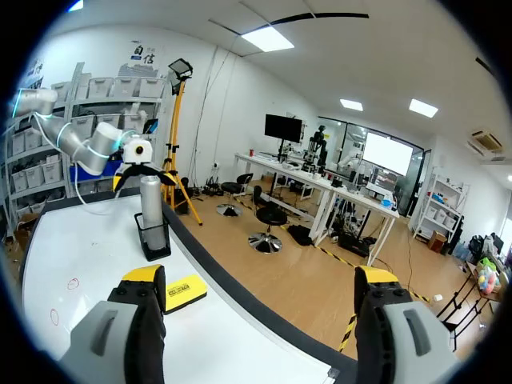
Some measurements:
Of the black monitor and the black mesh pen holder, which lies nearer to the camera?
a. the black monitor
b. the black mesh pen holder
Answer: b. the black mesh pen holder
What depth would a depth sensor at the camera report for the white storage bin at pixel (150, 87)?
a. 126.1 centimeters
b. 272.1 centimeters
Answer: a. 126.1 centimeters
